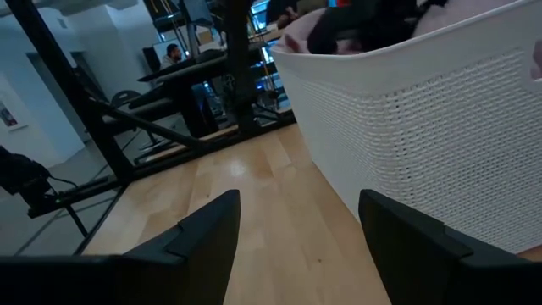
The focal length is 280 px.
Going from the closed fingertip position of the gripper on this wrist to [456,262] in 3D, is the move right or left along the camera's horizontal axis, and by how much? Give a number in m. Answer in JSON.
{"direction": "right", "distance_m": 0.027}

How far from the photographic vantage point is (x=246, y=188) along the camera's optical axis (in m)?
0.523

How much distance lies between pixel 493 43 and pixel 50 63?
80.6 centimetres

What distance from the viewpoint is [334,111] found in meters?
0.242

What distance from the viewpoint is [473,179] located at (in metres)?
0.197

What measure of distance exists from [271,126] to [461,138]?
60.8 centimetres

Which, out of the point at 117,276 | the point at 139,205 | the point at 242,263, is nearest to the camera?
the point at 117,276

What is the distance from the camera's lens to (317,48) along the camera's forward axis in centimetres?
28.8

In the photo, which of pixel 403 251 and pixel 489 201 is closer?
pixel 403 251

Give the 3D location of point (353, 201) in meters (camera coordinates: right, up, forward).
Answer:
(0.093, -0.055, 0.318)

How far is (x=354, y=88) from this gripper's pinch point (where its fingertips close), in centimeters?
9.9

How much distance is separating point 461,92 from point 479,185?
7.9 cm

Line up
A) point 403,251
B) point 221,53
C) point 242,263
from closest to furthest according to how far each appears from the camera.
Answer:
point 403,251, point 242,263, point 221,53

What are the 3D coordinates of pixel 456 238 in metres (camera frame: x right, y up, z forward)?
(0.044, -0.020, 0.064)

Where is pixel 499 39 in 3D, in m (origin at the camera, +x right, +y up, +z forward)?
(0.132, 0.067, 0.158)

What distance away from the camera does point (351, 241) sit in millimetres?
325

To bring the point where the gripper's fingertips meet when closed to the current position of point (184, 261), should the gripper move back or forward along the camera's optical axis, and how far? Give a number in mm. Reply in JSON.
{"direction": "back", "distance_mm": 51}

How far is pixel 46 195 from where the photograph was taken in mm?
784

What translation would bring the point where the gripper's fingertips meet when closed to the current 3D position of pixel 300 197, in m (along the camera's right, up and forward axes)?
(0.033, -0.052, 0.330)

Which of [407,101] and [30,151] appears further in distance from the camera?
[30,151]

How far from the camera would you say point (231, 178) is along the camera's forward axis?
584 millimetres

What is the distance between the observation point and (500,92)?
0.173 meters

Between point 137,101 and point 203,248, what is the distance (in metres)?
1.093

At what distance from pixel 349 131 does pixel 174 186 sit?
517 millimetres

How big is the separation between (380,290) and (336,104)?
181 mm

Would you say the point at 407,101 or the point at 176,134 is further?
the point at 176,134

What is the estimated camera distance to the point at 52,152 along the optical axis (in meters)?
3.630
